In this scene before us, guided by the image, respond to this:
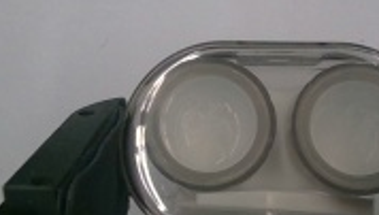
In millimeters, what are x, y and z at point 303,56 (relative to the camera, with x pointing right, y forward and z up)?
(21, 82, 9)

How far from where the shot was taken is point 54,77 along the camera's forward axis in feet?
0.561

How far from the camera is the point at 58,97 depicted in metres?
0.169

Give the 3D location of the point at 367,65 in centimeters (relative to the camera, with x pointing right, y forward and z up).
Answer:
(3.2, 7.9, 0.8)

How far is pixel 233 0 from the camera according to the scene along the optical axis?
185 millimetres

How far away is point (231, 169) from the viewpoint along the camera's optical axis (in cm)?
7.7

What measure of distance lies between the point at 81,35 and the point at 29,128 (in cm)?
4.0

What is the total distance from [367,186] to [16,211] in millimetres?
53

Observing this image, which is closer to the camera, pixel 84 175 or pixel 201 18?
pixel 84 175

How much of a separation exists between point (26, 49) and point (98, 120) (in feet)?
0.336

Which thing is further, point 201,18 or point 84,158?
point 201,18

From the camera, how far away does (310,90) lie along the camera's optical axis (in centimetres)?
7.9

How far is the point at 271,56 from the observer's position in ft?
0.271

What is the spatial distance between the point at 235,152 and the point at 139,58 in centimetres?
10.4

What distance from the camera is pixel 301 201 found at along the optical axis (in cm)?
7.7

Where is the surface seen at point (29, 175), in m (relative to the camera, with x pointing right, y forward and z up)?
(-0.022, 0.068, -0.010)

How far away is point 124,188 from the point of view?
8.9 cm

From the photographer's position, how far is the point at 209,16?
182mm

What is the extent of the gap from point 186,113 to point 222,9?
112 millimetres

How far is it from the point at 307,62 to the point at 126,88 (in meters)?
0.098

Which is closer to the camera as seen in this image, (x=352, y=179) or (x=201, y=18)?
(x=352, y=179)
